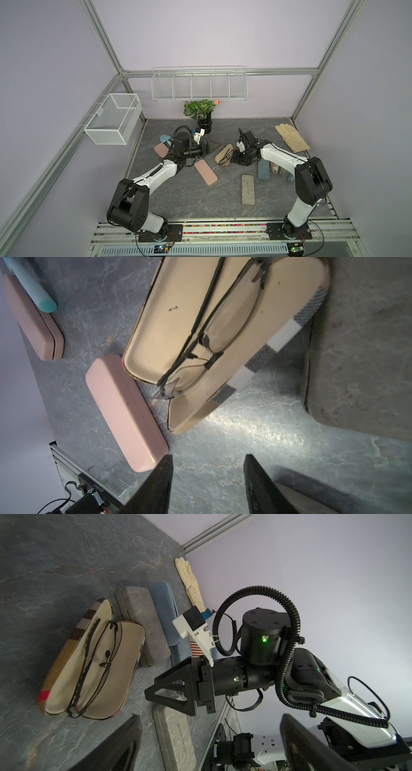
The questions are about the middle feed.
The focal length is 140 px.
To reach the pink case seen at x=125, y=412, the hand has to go left.
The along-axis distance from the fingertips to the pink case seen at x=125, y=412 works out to 3.6 inches.
